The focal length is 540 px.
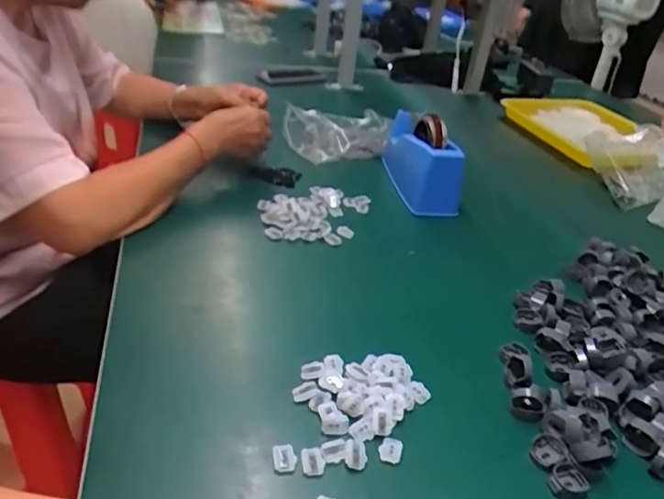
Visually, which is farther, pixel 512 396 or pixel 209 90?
pixel 209 90

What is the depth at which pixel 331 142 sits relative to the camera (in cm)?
87.6

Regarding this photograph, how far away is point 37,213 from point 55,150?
7.1 centimetres

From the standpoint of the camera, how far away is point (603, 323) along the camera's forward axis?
568mm

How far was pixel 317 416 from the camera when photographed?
44.5 centimetres

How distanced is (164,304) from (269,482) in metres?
0.199

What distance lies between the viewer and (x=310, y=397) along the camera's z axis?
45.9cm

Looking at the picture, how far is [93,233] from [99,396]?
243 mm

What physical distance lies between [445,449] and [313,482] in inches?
4.44

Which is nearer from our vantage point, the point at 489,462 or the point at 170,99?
the point at 489,462

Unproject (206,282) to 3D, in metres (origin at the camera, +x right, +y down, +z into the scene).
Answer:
(-0.132, 0.035, 0.570)

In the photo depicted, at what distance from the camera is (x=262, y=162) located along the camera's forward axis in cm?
80.1

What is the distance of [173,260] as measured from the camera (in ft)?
1.905

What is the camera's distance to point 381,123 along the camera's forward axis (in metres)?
0.970

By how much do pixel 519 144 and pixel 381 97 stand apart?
34.7 cm

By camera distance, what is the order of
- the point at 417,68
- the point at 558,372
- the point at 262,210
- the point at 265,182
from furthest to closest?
the point at 417,68, the point at 265,182, the point at 262,210, the point at 558,372

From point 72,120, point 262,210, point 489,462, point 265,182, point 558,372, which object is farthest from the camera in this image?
point 72,120

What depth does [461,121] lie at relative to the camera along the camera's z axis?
1.314 metres

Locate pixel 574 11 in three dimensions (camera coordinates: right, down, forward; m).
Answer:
(0.667, -0.654, 1.484)

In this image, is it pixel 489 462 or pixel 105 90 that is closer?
pixel 489 462

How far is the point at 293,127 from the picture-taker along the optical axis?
2.995 ft

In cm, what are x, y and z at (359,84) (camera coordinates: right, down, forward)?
(6.1, -37.4, 122.5)

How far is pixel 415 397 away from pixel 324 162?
1.572 ft
